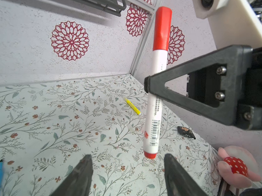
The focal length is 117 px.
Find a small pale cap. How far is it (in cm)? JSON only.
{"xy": [131, 128], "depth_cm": 48.3}
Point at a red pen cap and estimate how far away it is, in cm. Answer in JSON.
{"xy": [162, 29], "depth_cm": 11.7}
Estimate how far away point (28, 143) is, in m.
0.326
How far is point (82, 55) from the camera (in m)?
0.623
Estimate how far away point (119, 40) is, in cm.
71.2
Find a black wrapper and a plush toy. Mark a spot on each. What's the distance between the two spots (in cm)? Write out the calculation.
Black wrapper: pixel (186, 133), depth ≈ 55.2 cm
Plush toy: pixel (234, 165), depth ≈ 43.4 cm
Offset across the image ≈ 14.2 cm
Depth offset = 55.2 - 43.4 = 11.8 cm
Total distance = √(offset across the image² + depth offset²) = √(14.2² + 11.8²) = 18.5 cm
